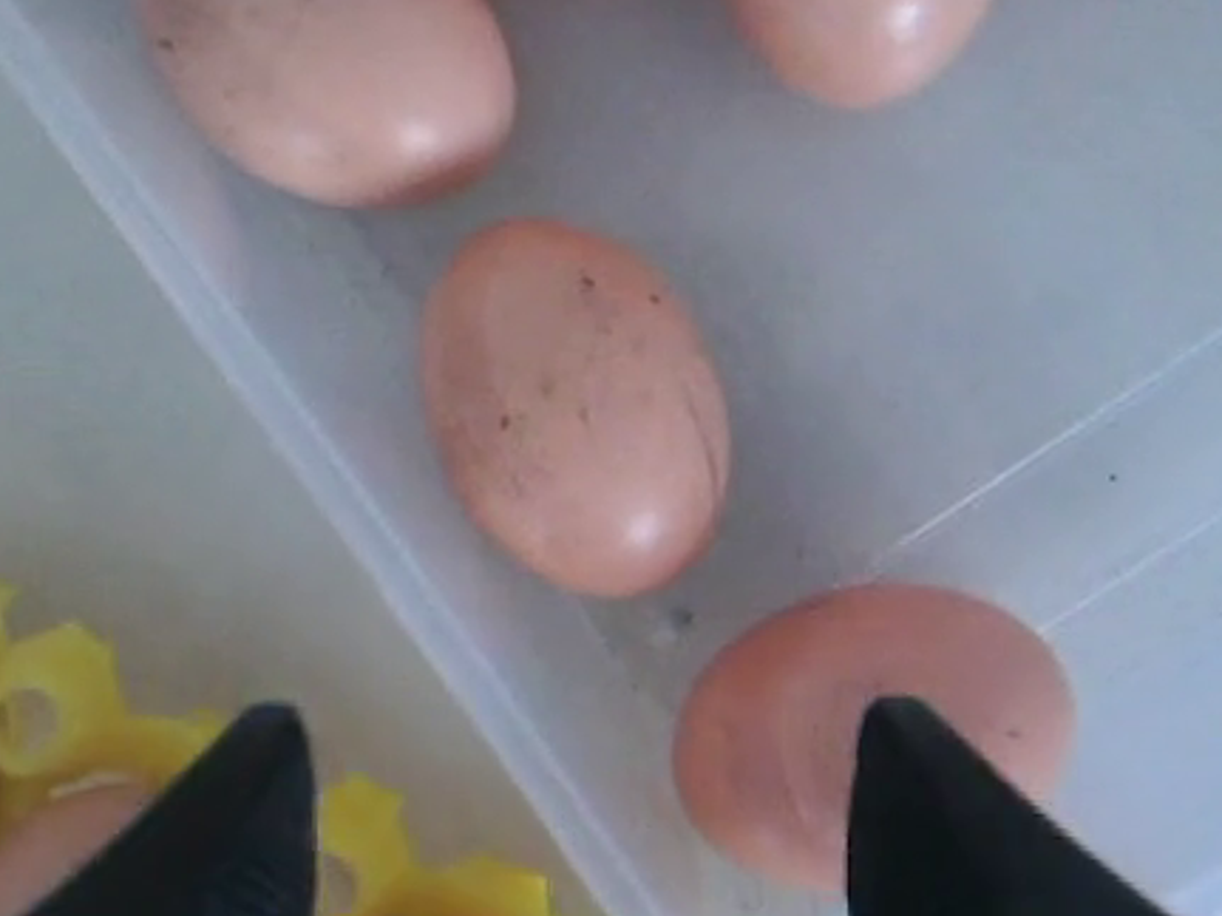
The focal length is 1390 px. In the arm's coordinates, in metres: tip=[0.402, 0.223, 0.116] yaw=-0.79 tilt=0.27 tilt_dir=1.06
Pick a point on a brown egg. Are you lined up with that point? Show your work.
Brown egg: pixel (769, 735)
Where the gripper would land: (620, 597)
Offset right in the image ~ 0.022 m
Offset up in the image ~ -0.018 m
Image right, in the arm's axes = (cos(yaw), sin(yaw)) = (cos(-0.79), sin(-0.79)) = (0.704, -0.710)
Image up, in the arm's axes = (-sin(yaw), cos(yaw)) = (0.710, 0.704)
Move = offset right * image right + offset up * image up = 0.022 * (0.704, -0.710) + (-0.018) * (0.710, 0.704) = (0.003, -0.028) m
Goal = tip + move = (0.402, 0.223) + (0.003, -0.028) = (0.405, 0.195) m
Distance to move = sqrt(0.003**2 + (-0.028)**2) = 0.028 m
Lined up (within 0.02 m)? 0.028 >= 0.02, so no
